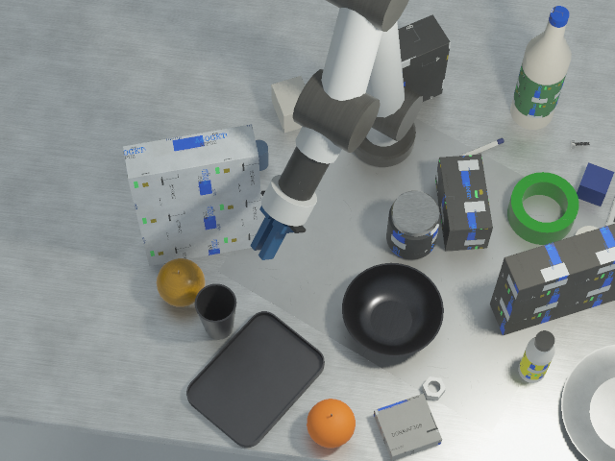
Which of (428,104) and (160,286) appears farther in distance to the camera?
(428,104)

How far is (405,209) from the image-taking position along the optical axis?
7.447 ft

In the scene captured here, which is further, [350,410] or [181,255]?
[181,255]

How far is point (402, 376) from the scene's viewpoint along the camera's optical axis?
2.255 m

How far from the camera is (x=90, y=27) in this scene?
8.344ft

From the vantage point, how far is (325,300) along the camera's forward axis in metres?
2.312

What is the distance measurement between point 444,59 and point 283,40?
321 millimetres

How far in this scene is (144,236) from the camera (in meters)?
2.236

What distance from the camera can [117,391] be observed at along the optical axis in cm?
224.3

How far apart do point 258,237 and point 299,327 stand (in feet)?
0.778

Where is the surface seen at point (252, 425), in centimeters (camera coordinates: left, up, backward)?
(8.8, -31.0, -221.6)

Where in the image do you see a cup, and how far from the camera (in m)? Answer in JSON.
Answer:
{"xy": [216, 310], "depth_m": 2.285}

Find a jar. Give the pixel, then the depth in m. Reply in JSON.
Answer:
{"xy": [413, 225], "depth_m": 2.258}

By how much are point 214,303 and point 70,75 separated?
0.535 meters

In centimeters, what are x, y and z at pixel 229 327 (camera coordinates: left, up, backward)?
(12.6, -15.6, -224.4)

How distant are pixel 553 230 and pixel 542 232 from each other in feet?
0.058

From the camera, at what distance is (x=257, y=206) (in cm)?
222.0

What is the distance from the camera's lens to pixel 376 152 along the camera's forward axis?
239.3cm

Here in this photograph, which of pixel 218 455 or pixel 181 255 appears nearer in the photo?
pixel 181 255
